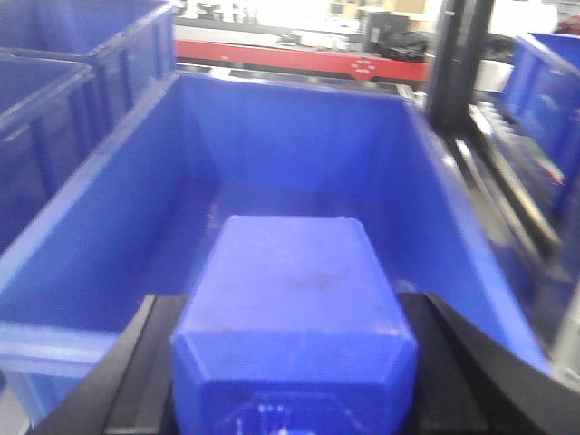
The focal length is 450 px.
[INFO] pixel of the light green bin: no light green bin in this image
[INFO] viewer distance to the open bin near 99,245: 44 cm
